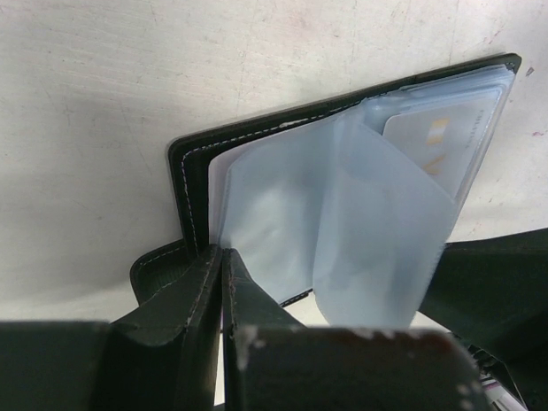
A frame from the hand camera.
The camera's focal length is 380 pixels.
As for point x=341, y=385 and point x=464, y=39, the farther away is point x=464, y=39.
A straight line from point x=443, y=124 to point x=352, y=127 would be 4.7 centimeters long.
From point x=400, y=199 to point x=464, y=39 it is 7.4 centimeters.
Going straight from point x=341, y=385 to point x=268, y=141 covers 11.0 centimeters.
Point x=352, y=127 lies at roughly 14.9 centimeters from the camera.
